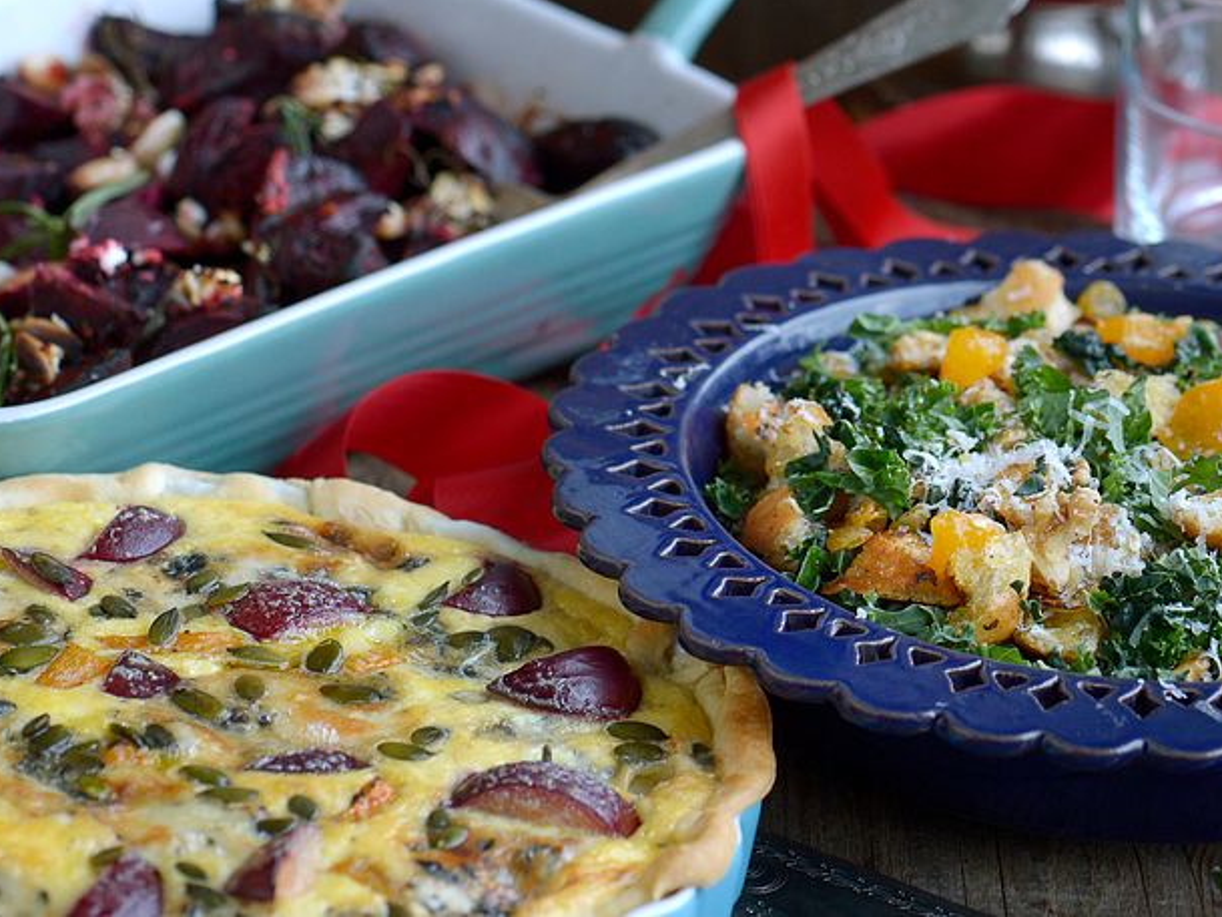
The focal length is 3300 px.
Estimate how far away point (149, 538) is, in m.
0.842
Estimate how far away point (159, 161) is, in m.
1.073
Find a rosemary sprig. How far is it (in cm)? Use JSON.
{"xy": [1, 350], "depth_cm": 94.6}
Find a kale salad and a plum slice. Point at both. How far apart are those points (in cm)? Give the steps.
Kale salad: pixel (1136, 490), depth ≈ 83.9 cm
Plum slice: pixel (546, 797), depth ≈ 76.3 cm
Offset in the image plane ≈ 16.0 cm
Depth offset = 83.9 − 76.3 = 7.6 cm
Straight-line distance = √(offset in the image plane² + depth offset²) = √(16.0² + 7.6²) = 17.7 cm
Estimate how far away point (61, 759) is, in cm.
76.4
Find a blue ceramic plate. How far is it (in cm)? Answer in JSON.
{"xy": [1078, 717], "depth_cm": 76.7}
